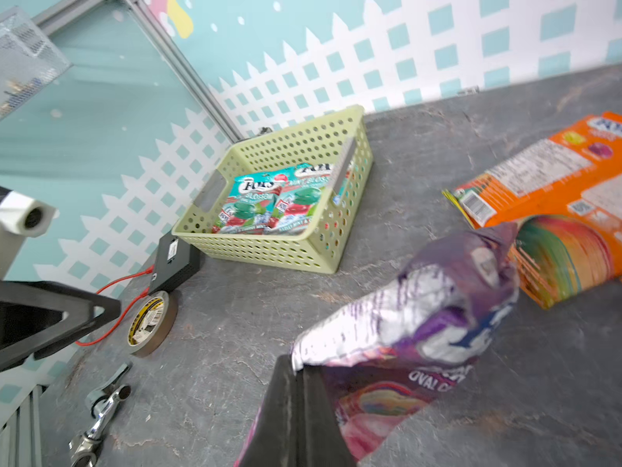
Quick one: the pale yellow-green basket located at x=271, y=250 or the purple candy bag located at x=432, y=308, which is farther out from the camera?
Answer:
pale yellow-green basket
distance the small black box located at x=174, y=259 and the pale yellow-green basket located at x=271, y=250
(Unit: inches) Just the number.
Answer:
11.0
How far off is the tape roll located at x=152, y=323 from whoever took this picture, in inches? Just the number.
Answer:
16.7
